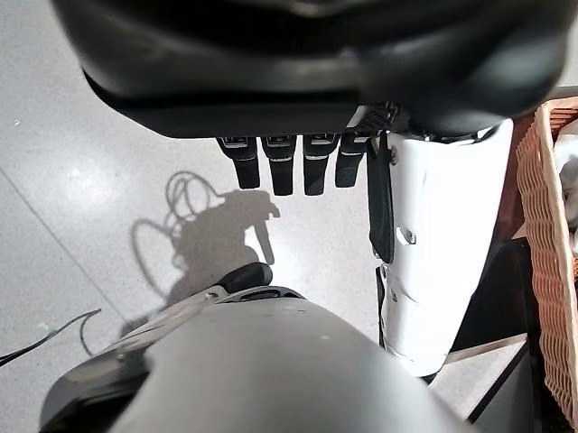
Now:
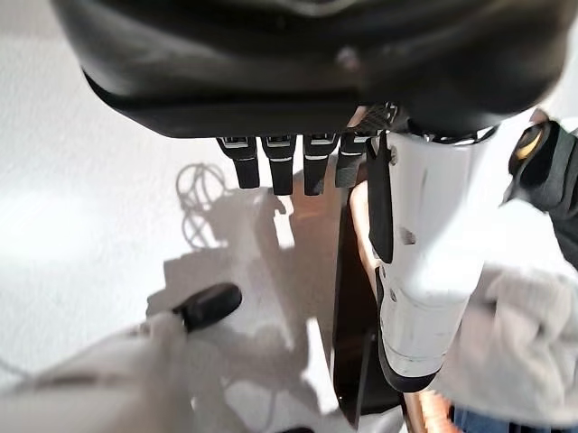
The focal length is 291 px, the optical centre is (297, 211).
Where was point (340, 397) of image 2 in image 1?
hidden
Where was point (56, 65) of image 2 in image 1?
out of view
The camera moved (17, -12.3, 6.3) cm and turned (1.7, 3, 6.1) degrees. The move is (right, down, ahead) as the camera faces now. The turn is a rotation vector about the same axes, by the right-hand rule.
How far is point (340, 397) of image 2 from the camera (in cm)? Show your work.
Match in image 1: hidden, so can't triangulate
Depth ≈ 52.6 cm
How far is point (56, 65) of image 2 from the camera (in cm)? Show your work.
Match in image 1: out of view, so can't triangulate
Depth ≈ 52.7 cm
